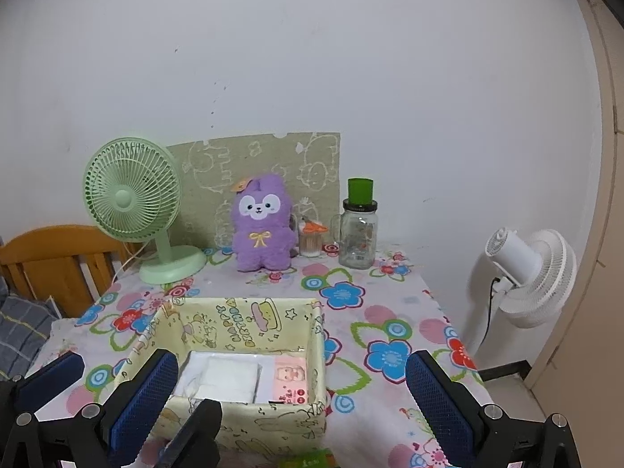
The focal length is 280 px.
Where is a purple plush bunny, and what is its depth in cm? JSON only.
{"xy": [264, 238], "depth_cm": 56.4}
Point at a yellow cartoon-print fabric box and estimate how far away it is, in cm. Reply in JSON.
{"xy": [217, 325], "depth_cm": 33.7}
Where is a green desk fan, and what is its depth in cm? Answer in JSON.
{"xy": [130, 184], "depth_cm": 41.6}
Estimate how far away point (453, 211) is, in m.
0.65
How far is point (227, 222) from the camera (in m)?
0.69
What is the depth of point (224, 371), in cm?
30.7
